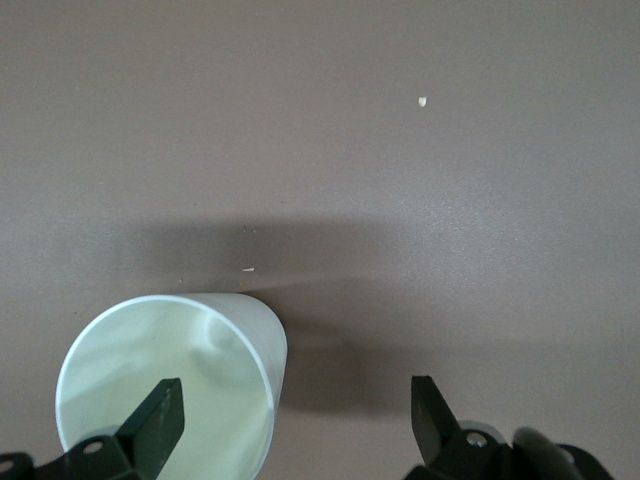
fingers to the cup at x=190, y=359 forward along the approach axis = 0.045 m
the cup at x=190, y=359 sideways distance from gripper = 0.060 m left
